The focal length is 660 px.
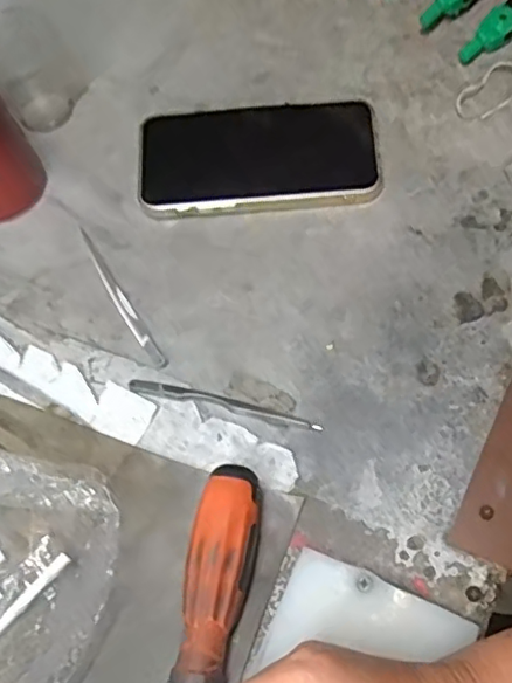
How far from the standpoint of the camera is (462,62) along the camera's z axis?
18.38 inches

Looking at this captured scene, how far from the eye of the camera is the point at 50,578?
32.2 centimetres

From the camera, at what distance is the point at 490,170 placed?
421 mm

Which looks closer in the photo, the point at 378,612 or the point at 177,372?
the point at 378,612

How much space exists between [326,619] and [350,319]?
16.9 cm

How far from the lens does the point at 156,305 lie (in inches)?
16.01

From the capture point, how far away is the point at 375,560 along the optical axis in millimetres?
313

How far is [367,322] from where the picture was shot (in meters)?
0.381

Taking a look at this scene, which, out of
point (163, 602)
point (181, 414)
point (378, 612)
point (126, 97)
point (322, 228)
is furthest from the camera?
point (126, 97)

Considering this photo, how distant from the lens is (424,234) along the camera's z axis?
0.406m

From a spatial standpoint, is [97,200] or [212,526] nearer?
[212,526]

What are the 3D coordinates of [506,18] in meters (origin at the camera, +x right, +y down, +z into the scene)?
(0.166, -0.206, 0.462)

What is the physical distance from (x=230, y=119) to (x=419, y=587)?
12.49 inches

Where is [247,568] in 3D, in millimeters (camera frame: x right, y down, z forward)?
(-4, 109, 304)

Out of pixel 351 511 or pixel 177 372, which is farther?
pixel 177 372

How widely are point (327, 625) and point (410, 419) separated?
0.390ft

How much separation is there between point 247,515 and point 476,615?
0.122 m

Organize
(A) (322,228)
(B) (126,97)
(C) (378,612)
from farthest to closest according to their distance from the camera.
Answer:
(B) (126,97) > (A) (322,228) > (C) (378,612)

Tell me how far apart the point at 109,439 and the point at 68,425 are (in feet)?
0.087

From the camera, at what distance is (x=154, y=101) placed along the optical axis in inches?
18.96

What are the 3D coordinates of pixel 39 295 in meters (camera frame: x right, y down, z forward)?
(-0.126, -0.023, 0.420)

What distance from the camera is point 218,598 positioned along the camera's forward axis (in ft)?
0.952

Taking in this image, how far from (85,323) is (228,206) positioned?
0.110m
